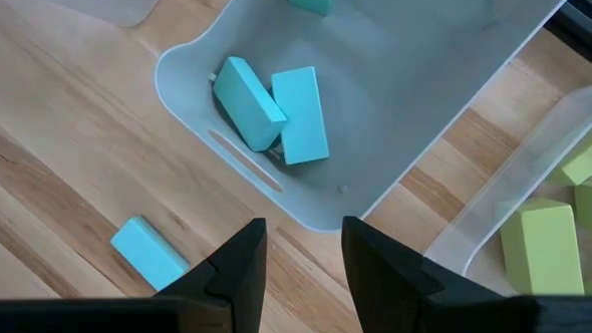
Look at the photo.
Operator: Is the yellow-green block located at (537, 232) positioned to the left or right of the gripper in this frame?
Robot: right
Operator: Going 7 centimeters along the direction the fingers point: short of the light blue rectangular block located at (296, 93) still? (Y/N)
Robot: Y
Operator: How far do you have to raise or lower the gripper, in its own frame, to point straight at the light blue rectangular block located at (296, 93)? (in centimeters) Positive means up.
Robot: 3.1
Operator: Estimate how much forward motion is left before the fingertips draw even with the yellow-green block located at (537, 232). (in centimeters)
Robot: 8.0
